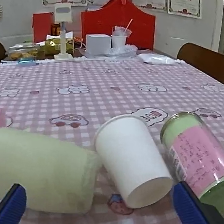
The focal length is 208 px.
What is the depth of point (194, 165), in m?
0.19
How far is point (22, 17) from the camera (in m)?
1.08
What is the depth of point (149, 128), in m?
0.35
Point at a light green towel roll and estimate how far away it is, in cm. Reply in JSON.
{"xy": [36, 170], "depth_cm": 16.8}
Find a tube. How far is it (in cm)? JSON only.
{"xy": [204, 160], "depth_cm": 18.5}
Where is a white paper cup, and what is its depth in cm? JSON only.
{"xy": [132, 160], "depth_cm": 20.0}
